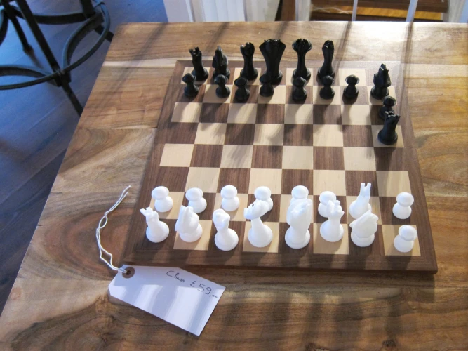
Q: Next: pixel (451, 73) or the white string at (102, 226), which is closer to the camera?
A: the white string at (102, 226)
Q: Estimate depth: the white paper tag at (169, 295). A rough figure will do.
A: approx. 65cm
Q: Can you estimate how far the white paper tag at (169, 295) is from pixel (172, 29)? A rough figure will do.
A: approx. 49cm
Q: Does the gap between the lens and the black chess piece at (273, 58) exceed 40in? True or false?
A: false
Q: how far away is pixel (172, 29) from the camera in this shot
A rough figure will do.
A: approx. 96cm
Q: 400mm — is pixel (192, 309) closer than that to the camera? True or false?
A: false
